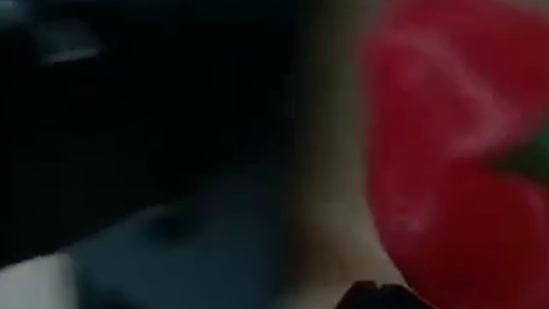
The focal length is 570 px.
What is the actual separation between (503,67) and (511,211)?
0.073 ft

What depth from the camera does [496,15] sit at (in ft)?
0.32

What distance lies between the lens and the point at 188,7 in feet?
0.42

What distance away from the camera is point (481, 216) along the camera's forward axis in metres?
0.09

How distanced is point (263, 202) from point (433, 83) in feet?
0.18

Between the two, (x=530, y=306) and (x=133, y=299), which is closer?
(x=530, y=306)

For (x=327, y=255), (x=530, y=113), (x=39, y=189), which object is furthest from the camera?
(x=327, y=255)

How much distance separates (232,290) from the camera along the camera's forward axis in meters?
0.14

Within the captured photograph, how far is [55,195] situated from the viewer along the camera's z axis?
0.12 meters

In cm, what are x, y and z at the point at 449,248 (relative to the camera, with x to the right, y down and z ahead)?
(2.9, 1.5, 9.1)

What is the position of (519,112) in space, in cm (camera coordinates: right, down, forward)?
(3.7, -0.6, 8.4)

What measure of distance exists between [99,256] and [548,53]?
0.423 ft

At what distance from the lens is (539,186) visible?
0.277 ft

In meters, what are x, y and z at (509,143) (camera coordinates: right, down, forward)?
(0.036, -0.002, 0.085)

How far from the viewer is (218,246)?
0.462ft

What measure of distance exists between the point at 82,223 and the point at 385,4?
80 millimetres

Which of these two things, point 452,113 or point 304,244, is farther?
point 304,244

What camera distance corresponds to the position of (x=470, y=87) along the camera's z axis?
0.285 feet

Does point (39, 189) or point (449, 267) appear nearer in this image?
point (449, 267)

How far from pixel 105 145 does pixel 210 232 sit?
32mm

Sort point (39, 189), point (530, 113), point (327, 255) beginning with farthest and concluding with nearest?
point (327, 255) → point (39, 189) → point (530, 113)

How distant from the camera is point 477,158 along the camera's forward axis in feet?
0.29
